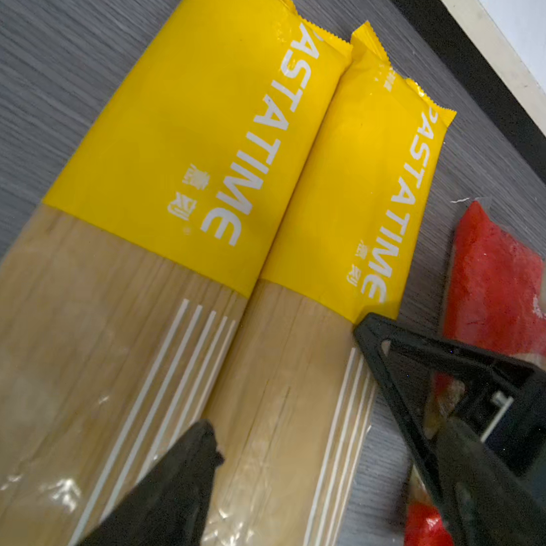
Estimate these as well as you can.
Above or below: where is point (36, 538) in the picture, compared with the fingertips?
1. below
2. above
1

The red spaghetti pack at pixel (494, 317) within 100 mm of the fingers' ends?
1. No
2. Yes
1

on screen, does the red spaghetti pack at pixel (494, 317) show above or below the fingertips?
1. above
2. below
1

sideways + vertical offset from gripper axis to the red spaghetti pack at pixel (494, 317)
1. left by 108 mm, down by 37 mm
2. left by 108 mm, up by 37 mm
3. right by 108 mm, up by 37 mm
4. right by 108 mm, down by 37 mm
4

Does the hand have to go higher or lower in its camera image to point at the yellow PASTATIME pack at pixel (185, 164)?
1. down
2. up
2

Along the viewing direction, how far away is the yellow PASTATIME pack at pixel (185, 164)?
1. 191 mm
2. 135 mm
2

